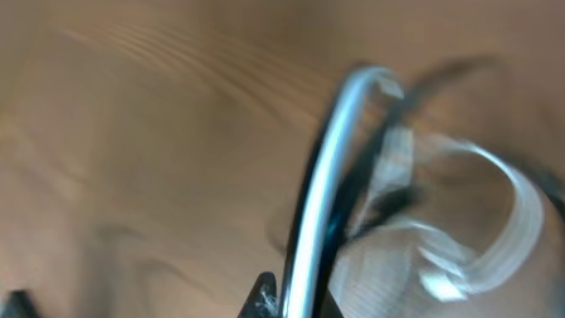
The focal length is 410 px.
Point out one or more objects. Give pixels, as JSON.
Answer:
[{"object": "white cord", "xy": [526, 220]}]

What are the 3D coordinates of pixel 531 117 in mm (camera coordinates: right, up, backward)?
(164, 27, -269)

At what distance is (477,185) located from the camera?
0.278 meters

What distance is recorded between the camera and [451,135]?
0.297 metres

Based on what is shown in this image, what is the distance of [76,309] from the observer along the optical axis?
52.6cm

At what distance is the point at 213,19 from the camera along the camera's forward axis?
0.496m

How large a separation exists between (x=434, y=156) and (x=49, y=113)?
66.8 cm

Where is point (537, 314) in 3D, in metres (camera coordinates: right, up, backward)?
(0.153, -0.093, -0.241)

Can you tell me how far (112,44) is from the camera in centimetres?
63.2

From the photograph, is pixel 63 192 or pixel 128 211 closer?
pixel 128 211

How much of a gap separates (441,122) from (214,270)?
250 mm

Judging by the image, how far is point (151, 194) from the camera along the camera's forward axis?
48.8cm

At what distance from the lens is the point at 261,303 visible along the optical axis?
0.079 m

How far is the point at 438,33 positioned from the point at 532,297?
7.88 inches

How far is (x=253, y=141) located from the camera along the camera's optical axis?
0.410 meters

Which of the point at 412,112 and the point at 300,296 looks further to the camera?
the point at 412,112

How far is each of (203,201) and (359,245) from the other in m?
0.184

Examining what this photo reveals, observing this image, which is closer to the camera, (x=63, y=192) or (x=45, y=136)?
(x=63, y=192)
